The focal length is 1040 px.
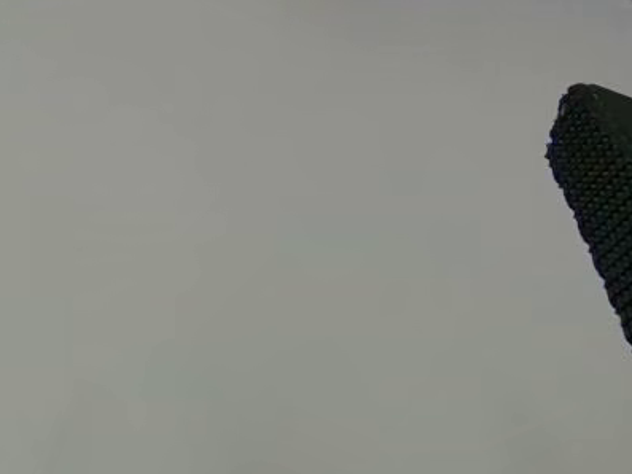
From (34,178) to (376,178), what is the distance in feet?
0.386

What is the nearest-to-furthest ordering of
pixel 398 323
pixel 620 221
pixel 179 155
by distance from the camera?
pixel 620 221
pixel 398 323
pixel 179 155

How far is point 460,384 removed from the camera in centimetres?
30.6

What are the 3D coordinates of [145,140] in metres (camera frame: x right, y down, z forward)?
(-0.059, -0.033, 0.354)

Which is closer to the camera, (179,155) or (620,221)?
(620,221)

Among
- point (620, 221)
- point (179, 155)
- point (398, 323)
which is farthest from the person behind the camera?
point (179, 155)

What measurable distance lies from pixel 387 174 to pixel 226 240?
73mm

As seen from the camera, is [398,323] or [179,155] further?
[179,155]

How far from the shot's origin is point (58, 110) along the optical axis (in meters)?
0.354

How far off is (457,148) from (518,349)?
9.7 cm

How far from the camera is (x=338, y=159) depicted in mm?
372

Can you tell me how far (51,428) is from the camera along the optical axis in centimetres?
25.7

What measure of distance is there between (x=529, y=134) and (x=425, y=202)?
0.069 meters

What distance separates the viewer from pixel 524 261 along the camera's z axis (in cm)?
35.4

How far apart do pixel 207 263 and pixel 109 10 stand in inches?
5.79

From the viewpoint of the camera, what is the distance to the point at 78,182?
330mm

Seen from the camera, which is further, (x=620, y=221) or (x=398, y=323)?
(x=398, y=323)

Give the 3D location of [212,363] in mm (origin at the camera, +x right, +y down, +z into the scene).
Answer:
(-29, 34, 287)

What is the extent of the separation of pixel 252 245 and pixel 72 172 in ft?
0.208

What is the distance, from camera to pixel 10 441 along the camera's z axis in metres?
0.250

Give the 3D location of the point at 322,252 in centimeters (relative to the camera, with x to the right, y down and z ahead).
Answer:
(0.0, 0.5, 33.4)

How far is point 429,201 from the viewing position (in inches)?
14.38

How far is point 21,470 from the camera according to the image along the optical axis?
0.245m
